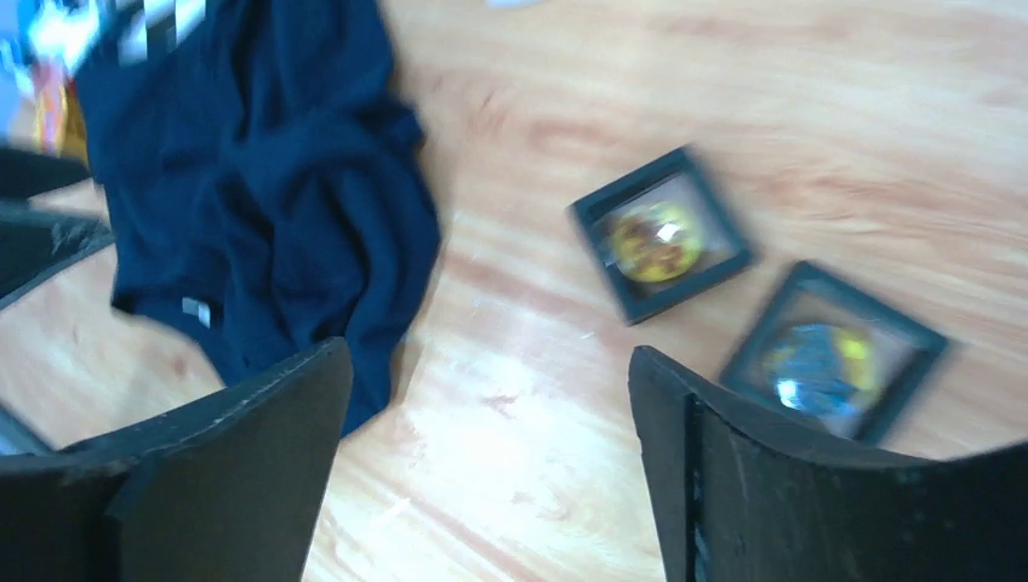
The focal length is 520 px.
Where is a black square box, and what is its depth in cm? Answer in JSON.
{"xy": [662, 200], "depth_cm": 27.5}
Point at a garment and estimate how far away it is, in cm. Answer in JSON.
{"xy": [287, 261], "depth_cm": 31.3}
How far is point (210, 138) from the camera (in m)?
0.391
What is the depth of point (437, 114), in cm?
34.4
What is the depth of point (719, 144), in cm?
27.7
